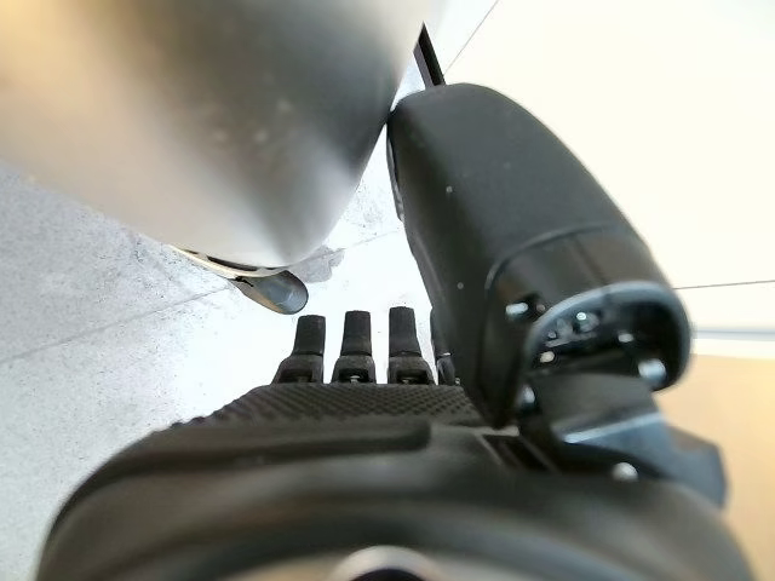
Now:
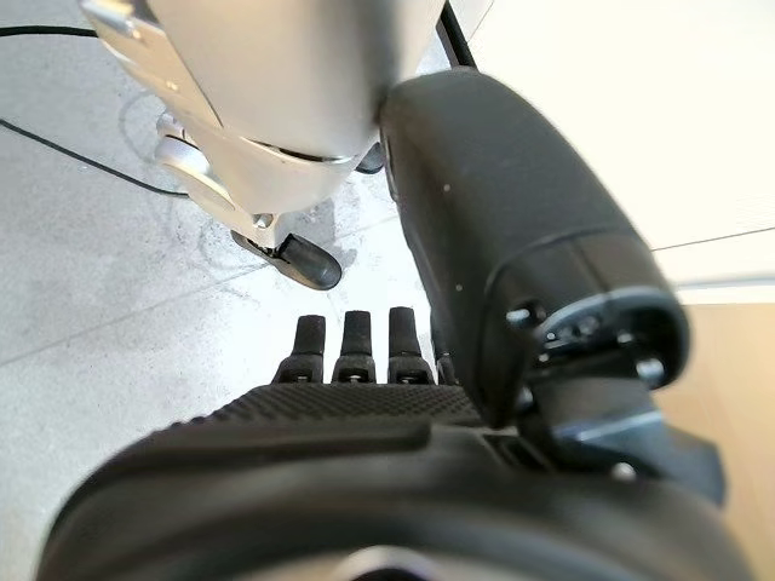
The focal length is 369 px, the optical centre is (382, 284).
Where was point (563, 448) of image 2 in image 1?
on the gripper
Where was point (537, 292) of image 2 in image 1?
on the gripper
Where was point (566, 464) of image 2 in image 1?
on the gripper
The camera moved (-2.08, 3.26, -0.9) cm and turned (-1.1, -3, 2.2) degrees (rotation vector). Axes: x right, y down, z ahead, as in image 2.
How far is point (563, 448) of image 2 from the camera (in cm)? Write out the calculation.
Same point in image 1: it moves with the camera, so can't triangulate
Depth ≈ 5.0 cm
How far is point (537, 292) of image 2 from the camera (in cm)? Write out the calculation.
Same point in image 1: it moves with the camera, so can't triangulate
Depth ≈ 4.8 cm
